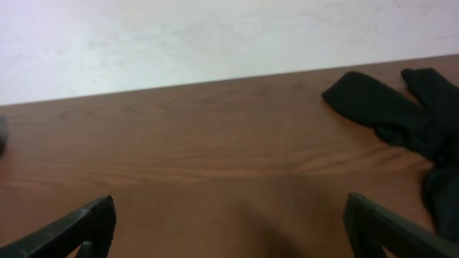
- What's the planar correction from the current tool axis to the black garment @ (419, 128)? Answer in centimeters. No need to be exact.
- Move 27 cm to the right and 7 cm down.
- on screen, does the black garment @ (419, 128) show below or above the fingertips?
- The black garment @ (419, 128) appears above the fingertips in the photo.
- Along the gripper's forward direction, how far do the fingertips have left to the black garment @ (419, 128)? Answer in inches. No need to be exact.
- About 9 in.
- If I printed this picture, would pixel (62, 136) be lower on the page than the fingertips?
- No.
